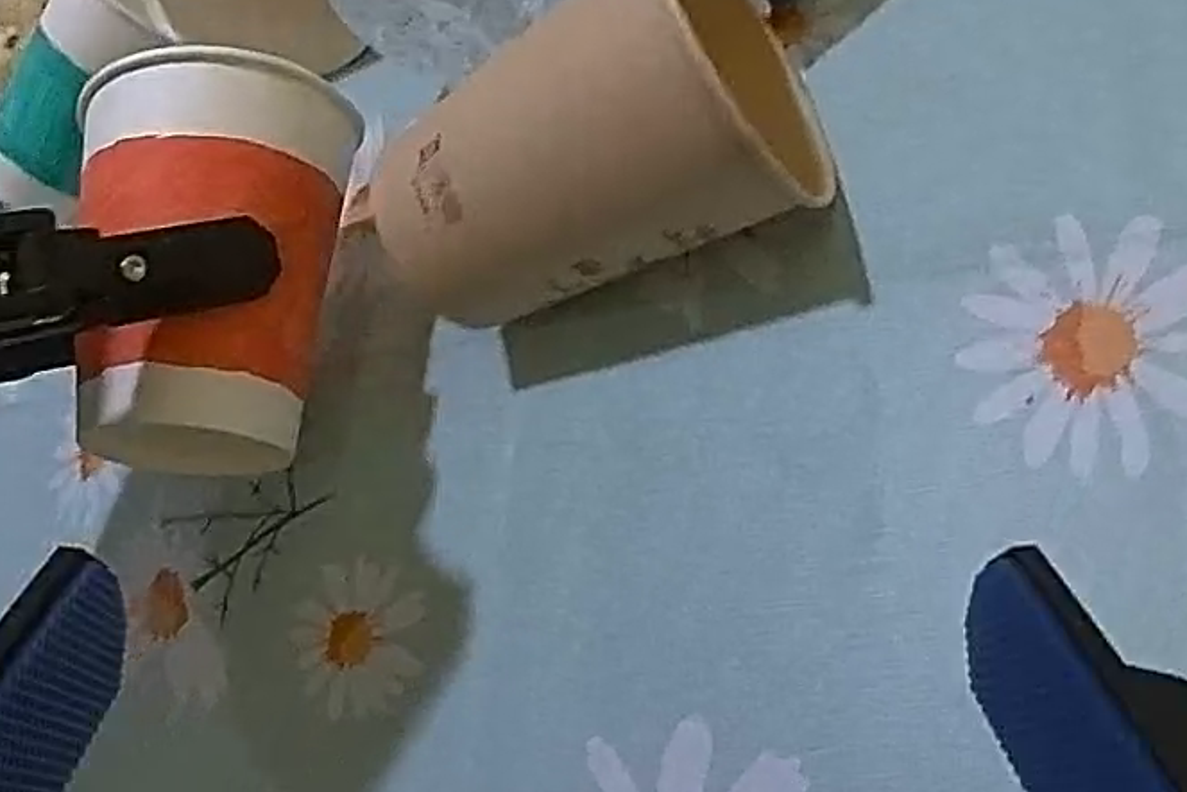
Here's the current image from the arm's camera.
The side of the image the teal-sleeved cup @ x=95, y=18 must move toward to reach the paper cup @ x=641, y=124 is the right.
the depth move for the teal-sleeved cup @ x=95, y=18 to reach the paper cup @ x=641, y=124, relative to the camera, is closer
